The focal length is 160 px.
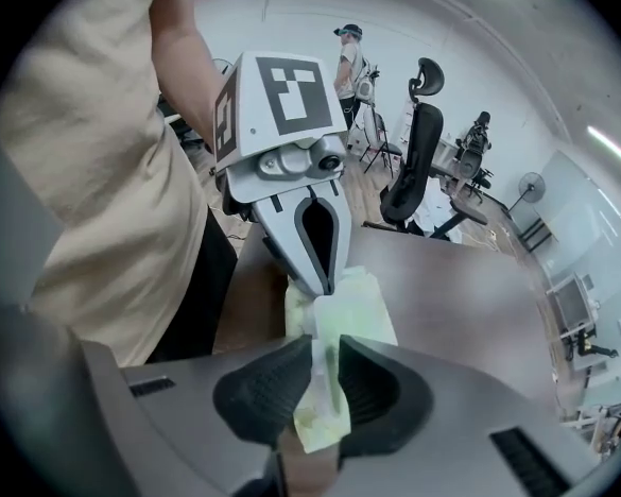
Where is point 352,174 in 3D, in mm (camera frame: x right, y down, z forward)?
(552, -994, 1995)

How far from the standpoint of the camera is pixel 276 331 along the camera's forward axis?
172mm

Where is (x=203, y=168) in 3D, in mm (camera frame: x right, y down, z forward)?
(-1463, -1088, 1873)

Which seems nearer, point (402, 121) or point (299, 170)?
point (299, 170)

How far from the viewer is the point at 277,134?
8.2cm

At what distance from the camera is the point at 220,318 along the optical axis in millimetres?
175

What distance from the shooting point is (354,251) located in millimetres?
258

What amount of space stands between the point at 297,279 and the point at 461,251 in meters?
0.393

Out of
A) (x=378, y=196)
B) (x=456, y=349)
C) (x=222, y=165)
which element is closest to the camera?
(x=222, y=165)

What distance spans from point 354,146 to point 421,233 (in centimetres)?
221.5

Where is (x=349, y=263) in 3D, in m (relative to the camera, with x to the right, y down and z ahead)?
(0.061, 0.024, 0.243)

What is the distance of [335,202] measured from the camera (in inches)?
5.95

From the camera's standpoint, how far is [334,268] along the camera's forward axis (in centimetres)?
14.8

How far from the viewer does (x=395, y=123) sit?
2.006m

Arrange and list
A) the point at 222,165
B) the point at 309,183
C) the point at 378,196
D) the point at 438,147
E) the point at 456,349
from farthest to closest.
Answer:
the point at 438,147
the point at 378,196
the point at 456,349
the point at 309,183
the point at 222,165

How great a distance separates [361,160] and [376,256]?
8.420 ft

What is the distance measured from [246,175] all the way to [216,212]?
60.44 inches

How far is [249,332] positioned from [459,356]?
1.003ft

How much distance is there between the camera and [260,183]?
4.30 inches

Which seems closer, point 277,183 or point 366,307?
point 277,183

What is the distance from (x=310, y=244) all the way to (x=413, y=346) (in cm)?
19.8

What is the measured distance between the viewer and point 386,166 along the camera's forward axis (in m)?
2.273
